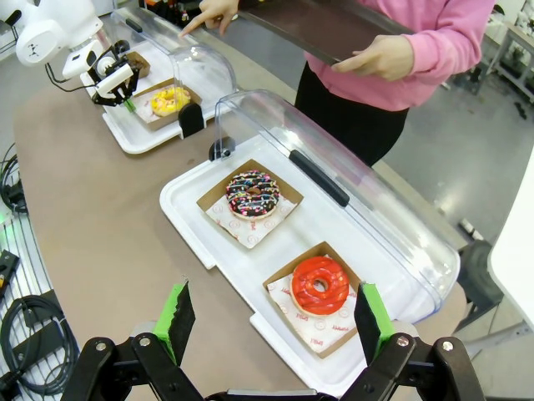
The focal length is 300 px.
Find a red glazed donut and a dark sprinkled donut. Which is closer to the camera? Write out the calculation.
Red glazed donut: at (321, 269), depth ≈ 45.1 cm
Dark sprinkled donut: at (253, 192), depth ≈ 52.0 cm
Depths: 45.1 < 52.0
Closer: red glazed donut
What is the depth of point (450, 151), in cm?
205.6
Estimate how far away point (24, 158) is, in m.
0.570
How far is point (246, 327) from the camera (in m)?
0.435
